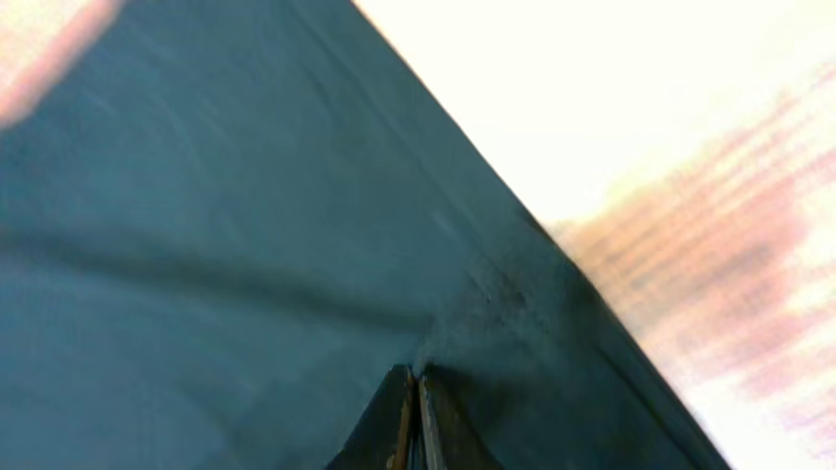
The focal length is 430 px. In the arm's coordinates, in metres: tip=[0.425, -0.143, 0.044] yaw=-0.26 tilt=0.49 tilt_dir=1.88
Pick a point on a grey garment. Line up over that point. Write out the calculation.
Grey garment: at (271, 239)
Going straight down, the gripper lands at: (456, 333)
Error right in the picture ≈ -0.075 m
Error up in the picture ≈ 0.030 m
Picture right, in the arm's axes = (cos(yaw), sin(yaw)) = (cos(-0.26), sin(-0.26)) = (0.966, -0.257)
Picture up, in the arm's axes = (-sin(yaw), cos(yaw)) = (0.257, 0.966)
Move = error right * picture right + error up * picture up = -0.075 * (0.966, -0.257) + 0.030 * (0.257, 0.966) = (-0.065, 0.048) m
Target = tip + move = (0.425, -0.143) + (-0.065, 0.048) = (0.360, -0.095) m
Length of the move = sqrt((-0.065)^2 + 0.048^2) = 0.081 m
Lined up to begin with (within 0.02 m)? 0.081 >= 0.02, so no
